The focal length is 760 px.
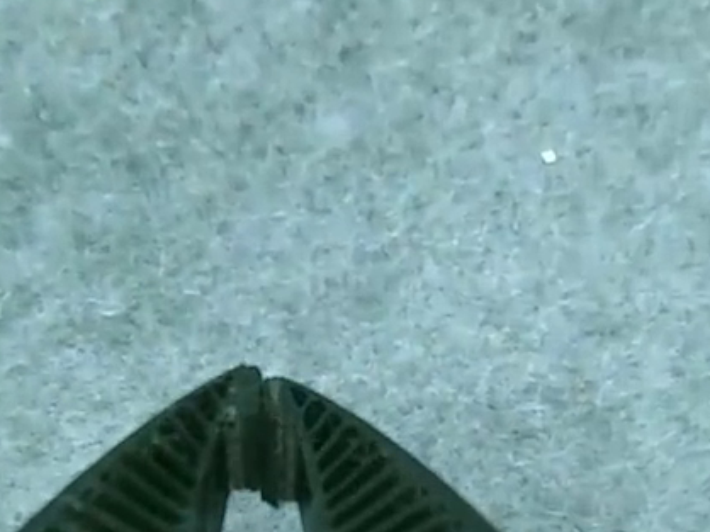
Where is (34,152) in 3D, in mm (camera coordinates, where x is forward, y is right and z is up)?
(129, -55, 19)

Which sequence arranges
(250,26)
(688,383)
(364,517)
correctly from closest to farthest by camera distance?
(364,517) < (250,26) < (688,383)

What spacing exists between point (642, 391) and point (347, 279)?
0.199ft

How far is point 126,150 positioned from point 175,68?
17 millimetres

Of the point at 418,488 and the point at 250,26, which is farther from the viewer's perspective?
the point at 250,26

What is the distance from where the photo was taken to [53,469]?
0.153m

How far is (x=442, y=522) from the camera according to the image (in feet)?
0.308

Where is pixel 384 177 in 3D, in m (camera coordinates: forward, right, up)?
(0.132, 0.005, 0.015)

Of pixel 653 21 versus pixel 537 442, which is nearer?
pixel 653 21

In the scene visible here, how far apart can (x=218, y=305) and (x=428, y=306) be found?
3.9 centimetres

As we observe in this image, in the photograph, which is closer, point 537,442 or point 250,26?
point 250,26

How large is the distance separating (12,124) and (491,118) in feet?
0.265

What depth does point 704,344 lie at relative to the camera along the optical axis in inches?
5.73

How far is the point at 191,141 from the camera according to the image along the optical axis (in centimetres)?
12.9

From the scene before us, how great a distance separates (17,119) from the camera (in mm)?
127

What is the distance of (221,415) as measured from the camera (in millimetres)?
112

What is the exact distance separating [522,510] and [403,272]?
0.057 metres

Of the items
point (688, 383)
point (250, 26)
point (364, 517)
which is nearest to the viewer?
point (364, 517)

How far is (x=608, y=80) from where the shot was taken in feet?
0.418

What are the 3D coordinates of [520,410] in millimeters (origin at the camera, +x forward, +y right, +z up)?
(150, 32, -28)

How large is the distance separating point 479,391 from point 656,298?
0.120 feet

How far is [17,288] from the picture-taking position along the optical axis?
13.8cm

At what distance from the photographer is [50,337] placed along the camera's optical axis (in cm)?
14.2
